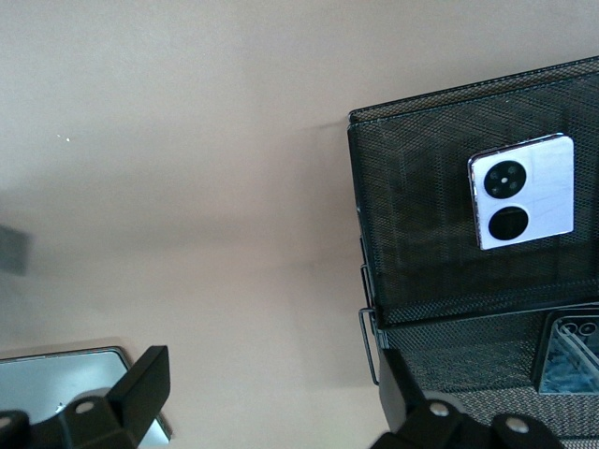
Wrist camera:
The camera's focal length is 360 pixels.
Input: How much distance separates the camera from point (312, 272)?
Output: About 0.440 metres from the camera.
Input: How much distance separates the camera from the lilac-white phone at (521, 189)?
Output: About 0.287 metres from the camera.
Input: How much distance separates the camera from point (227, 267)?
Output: About 0.449 metres from the camera.
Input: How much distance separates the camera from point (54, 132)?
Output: About 0.394 metres from the camera.
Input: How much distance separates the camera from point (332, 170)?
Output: About 0.383 metres from the camera.
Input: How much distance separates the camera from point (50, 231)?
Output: About 0.451 metres from the camera.
